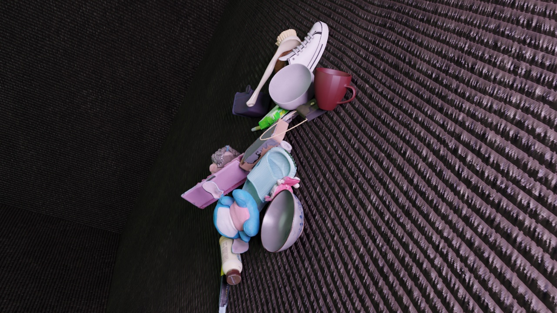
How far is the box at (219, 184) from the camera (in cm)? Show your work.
Opposite edges: (180, 196), (243, 154)
Real size: about 24.1 cm
Size in the image = sqrt((243 - 180)^2 + (196 - 154)^2) = 76 px
Focal length: about 400 px
Depth = focal length * real size / size in the image = 400 * 24.1 / 76 = 126.8 cm
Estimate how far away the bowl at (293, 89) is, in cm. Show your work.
Opposite edges: (290, 64), (290, 109)
Real size: about 12.8 cm
Size in the image = 109 - 64 = 45 px
Depth = focal length * real size / size in the image = 400 * 12.8 / 45 = 113.8 cm
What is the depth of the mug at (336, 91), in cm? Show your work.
Opposite edges: (329, 68), (329, 110)
Real size: about 10.0 cm
Size in the image = 110 - 68 = 42 px
Depth = focal length * real size / size in the image = 400 * 10.0 / 42 = 95.2 cm
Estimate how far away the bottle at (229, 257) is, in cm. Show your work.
Opposite edges: (229, 238), (233, 285)
Real size: about 13.4 cm
Size in the image = sqrt((233 - 229)^2 + (285 - 238)^2) = 47 px
Depth = focal length * real size / size in the image = 400 * 13.4 / 47 = 114.0 cm
